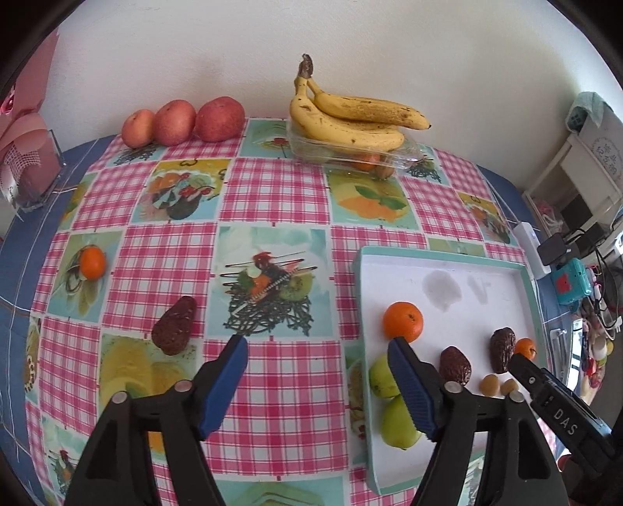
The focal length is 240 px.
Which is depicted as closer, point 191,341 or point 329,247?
point 191,341

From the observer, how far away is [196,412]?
6.3 cm

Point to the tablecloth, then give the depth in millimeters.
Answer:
(273, 194), 264 millimeters

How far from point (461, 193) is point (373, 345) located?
33.2cm

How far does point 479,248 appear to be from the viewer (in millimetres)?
290

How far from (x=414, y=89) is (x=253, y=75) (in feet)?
0.92

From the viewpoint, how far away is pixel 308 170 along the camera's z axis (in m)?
0.30

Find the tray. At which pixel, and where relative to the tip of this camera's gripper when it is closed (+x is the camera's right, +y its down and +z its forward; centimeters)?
(448, 260), offset (15.6, -5.1, 11.9)

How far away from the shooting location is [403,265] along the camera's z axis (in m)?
0.25

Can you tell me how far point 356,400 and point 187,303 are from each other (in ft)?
0.56

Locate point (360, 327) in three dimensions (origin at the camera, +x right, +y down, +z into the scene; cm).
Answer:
(3.8, 4.5, 19.6)

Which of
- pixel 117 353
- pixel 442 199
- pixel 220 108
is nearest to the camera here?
pixel 117 353

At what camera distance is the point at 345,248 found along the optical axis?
25.2cm

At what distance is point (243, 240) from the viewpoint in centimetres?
23.5

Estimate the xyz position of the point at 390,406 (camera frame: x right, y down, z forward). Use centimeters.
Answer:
(6.1, 10.8, 16.6)

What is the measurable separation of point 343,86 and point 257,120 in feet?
0.53

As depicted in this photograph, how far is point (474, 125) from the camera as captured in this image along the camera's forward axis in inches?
13.79

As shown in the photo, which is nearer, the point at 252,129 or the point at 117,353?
the point at 117,353

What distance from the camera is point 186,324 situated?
173mm
